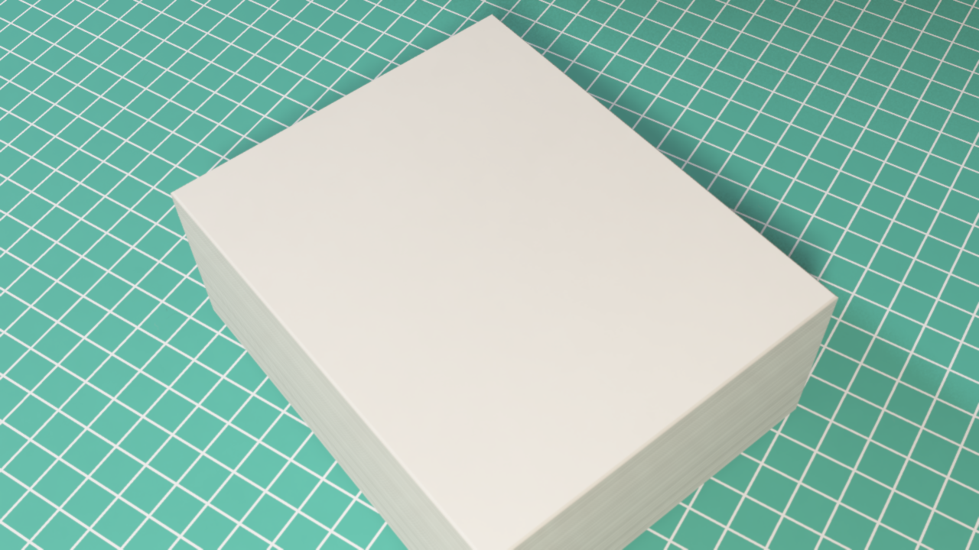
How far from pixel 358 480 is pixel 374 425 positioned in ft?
0.202

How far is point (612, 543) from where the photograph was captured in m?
0.356

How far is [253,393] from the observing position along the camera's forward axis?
0.405 metres

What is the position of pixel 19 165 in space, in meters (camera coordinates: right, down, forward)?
(-0.190, -0.044, 0.471)

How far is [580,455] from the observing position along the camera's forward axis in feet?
1.028

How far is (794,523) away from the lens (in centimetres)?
37.3

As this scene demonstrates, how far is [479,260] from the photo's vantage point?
0.353 m

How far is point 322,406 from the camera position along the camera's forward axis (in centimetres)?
35.8

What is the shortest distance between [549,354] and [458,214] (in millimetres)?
59

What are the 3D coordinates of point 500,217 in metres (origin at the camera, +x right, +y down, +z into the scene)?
(0.003, -0.018, 0.363)

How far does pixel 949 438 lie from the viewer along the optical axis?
1.278 ft

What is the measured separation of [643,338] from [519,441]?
49mm

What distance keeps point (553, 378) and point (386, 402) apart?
47mm

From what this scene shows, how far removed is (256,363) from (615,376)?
145mm

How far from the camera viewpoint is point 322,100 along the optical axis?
489 millimetres

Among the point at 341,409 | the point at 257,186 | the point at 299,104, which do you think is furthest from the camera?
the point at 299,104

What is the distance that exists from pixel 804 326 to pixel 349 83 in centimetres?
23.7

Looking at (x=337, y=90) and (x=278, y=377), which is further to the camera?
(x=337, y=90)

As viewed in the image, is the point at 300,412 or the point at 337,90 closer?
the point at 300,412

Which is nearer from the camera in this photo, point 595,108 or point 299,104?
point 595,108

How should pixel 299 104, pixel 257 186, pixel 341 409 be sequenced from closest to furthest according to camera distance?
1. pixel 341 409
2. pixel 257 186
3. pixel 299 104

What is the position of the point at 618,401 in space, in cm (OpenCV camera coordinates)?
(3.6, 3.5, 32.3)

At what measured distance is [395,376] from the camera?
0.329 metres
